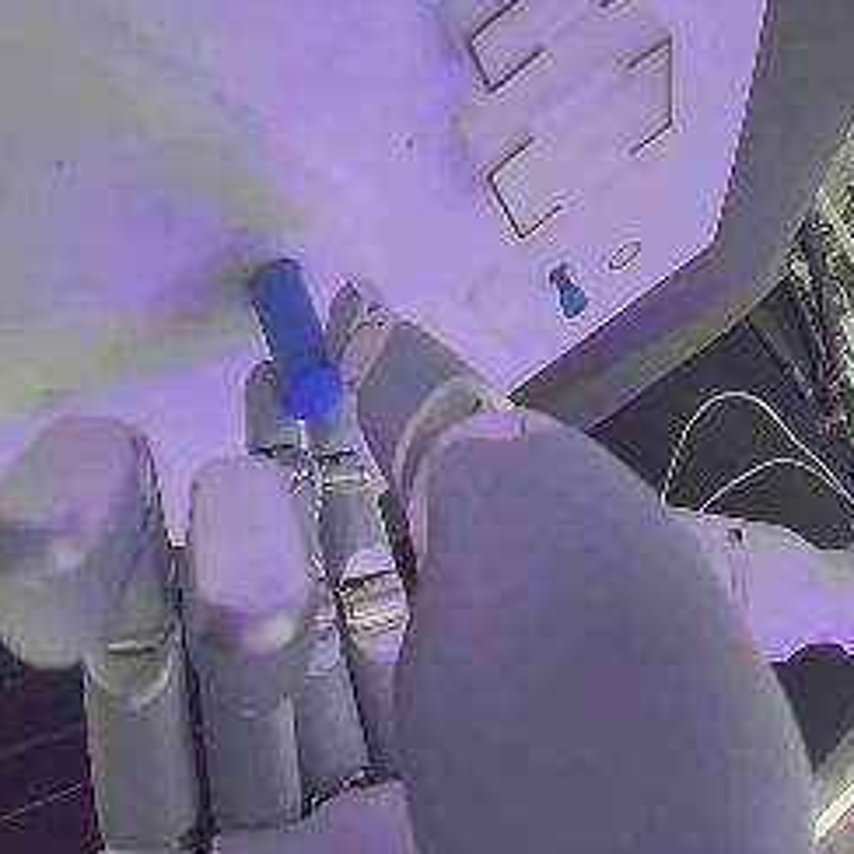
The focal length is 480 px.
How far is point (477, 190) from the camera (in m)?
0.164
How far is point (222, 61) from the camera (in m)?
0.083
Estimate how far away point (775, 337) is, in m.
0.670
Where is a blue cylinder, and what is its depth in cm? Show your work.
Pixel: (288, 320)
Edges: (271, 265), (322, 414)
Size in pixels = √((322 - 271)² + (414 - 265)²) = 157 px
True size ≈ 4.1 cm
Distance = focal length · true size / size in pixels = 480 · 4.1 / 157 = 12.5 cm
